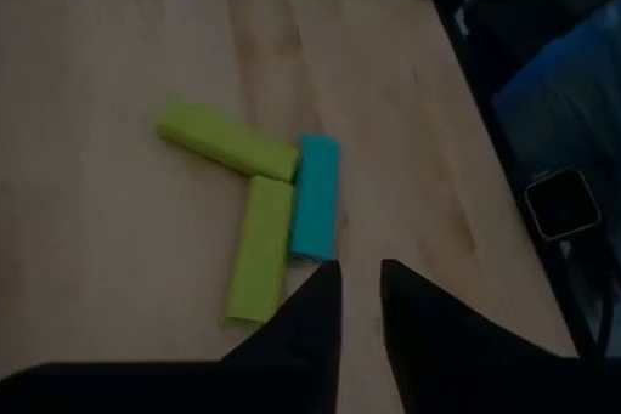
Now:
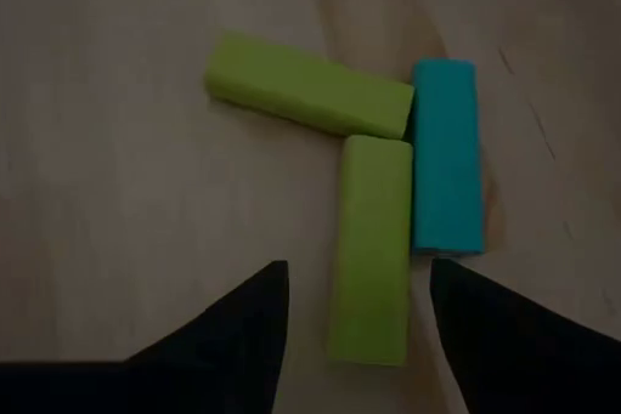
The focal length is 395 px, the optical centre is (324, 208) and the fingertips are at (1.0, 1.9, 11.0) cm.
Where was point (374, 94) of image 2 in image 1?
[273, 151]
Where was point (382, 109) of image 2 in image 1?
[277, 162]
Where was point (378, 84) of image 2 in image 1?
[276, 145]
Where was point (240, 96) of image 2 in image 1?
[181, 140]
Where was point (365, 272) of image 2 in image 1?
[255, 263]
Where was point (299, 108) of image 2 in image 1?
[222, 153]
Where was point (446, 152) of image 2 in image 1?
[316, 194]
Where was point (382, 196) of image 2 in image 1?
[272, 216]
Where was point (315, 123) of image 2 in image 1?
[231, 165]
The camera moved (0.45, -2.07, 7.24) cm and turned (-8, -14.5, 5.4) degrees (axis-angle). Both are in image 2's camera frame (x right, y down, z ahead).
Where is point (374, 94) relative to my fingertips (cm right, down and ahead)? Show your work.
Match in image 1: (273, 151)
Lens distortion: small
Corrected for the turn = (273, 151) rotated by (8, 14.5, -5.4) degrees = (366, 94)
Shift in x = 366 - 374 = -8 px, too small to triangulate
Depth by eye ≈ 14.8 cm
Right of the camera = (x - centre x) · depth / focal length = (374 - 324) · 14.8 / 395 = 1.9 cm
Down from the camera = (y - centre y) · depth / focal length = (94 - 208) · 14.8 / 395 = -4.3 cm
Offset = (right, down, depth) - fingertips = (1.9, -4.3, 14.8) - (1.0, 1.9, 11.0) = (0.9, -6.2, 3.8) cm
Would the fingertips close on that exact spot? no
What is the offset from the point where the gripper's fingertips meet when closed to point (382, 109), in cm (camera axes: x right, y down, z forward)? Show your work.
Match in image 1: (277, 162)
Lens distortion: small
Corrected for the turn = (277, 162) rotated by (8, 14.5, -5.4) degrees = (371, 105)
Shift in x = 371 - 382 = -11 px
Pixels from centre = 371 - 324 = 47 px
Depth = (focal length · move right - pixels from centre · move ahead) / shift = (395 · 0.45 - 47 · 7.24) / (-11) = (177.75 - 340.28) / (-11) = -162.53 / (-11) = 14.8 cm
Right of the camera = (x - centre x) · depth / focal length = (382 - 324) · 14.8 / 395 = 2.2 cm
Down from the camera = (y - centre y) · depth / focal length = (109 - 208) · 14.8 / 395 = -3.7 cm
Offset = (right, down, depth) - fingertips = (2.2, -3.7, 14.8) - (1.0, 1.9, 11.0) = (1.2, -5.6, 3.8) cm
Would the fingertips close on that exact spot? no
